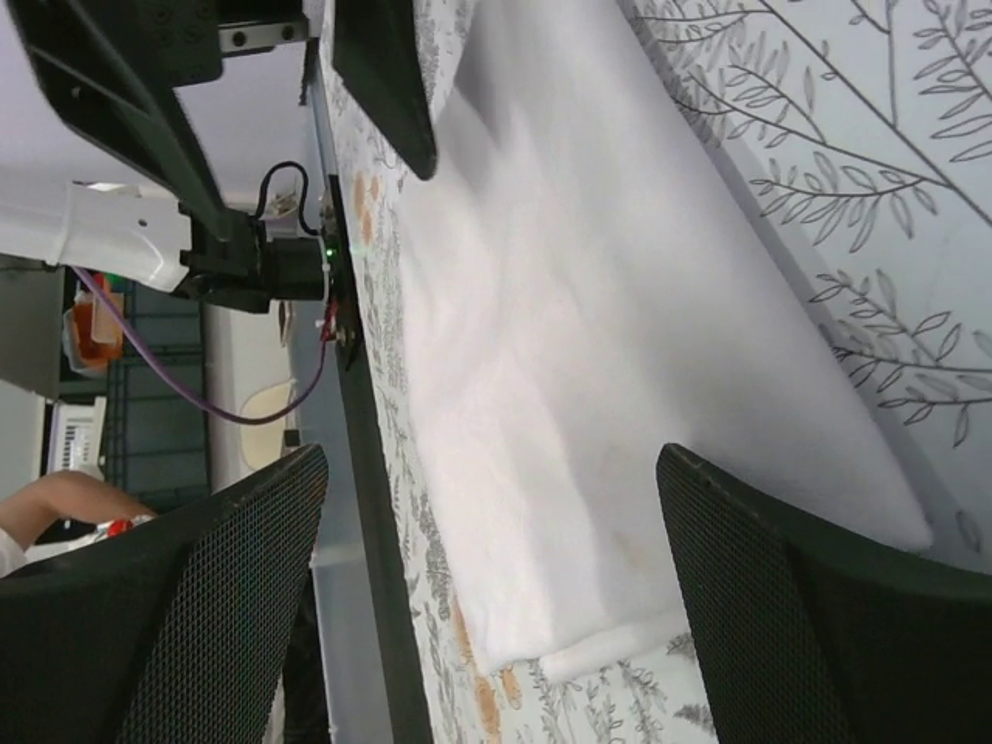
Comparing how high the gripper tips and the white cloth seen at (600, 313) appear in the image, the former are lower.
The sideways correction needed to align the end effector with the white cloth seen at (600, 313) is 3.1 centimetres to the right.
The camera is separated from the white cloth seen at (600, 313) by 17.6 centimetres.
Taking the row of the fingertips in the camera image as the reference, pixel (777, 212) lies above it.
